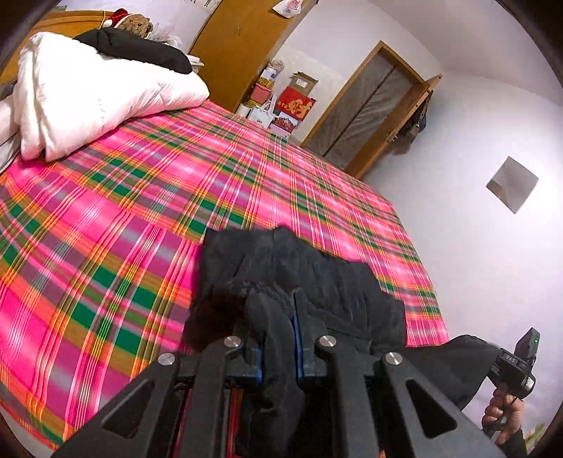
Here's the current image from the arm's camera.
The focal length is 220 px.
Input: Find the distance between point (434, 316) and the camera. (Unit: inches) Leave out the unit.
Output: 24.6
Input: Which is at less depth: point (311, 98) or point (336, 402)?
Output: point (336, 402)
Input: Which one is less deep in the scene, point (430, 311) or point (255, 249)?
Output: point (255, 249)
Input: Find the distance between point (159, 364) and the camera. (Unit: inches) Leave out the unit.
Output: 2.4
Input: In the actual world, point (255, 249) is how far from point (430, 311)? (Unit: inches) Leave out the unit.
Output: 28.5
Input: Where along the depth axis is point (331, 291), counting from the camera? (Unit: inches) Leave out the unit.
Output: 14.2
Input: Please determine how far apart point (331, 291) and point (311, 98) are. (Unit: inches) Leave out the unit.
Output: 100.6
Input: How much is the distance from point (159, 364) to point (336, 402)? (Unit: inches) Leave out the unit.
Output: 2.5
